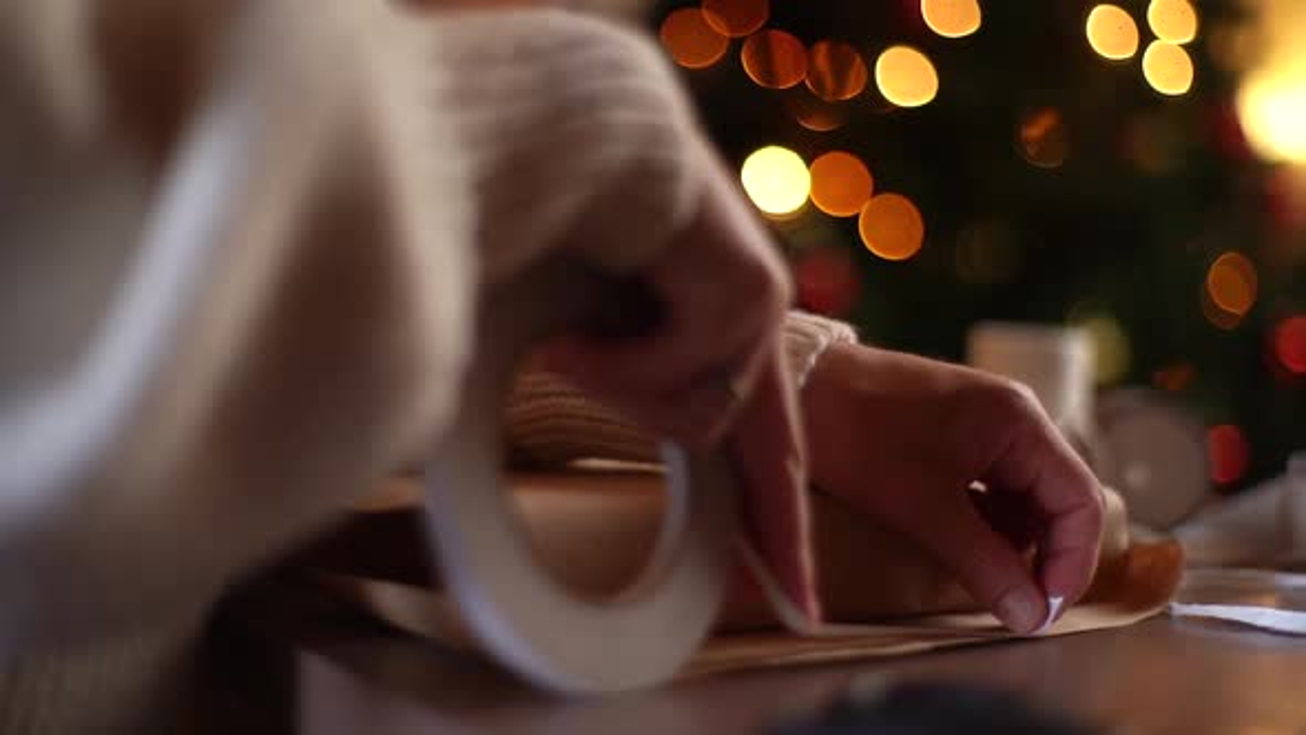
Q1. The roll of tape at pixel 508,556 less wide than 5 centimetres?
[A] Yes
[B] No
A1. B

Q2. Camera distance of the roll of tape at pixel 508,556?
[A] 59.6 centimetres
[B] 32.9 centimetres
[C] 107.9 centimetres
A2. A

